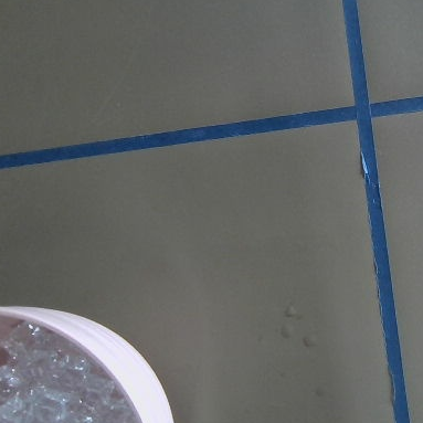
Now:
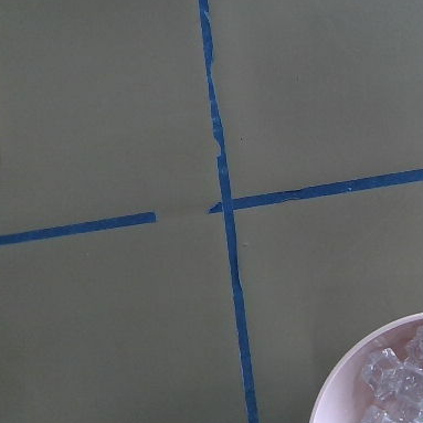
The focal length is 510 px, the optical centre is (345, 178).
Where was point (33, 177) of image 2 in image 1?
out of view
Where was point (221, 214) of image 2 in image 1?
out of view
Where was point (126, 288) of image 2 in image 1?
out of view
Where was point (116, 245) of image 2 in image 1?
out of view
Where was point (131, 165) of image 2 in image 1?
out of view
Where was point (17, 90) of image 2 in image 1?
out of view
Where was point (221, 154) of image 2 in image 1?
out of view
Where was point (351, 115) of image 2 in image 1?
out of view
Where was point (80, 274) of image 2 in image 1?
out of view
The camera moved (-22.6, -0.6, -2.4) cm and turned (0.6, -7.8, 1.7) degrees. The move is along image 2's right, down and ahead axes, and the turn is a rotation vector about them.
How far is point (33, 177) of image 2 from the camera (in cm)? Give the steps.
Same point in image 1: out of view, so can't triangulate
Depth by eye ≈ 50.6 cm
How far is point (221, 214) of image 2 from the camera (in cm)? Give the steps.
Same point in image 1: out of view, so can't triangulate
Depth by eye ≈ 46.6 cm
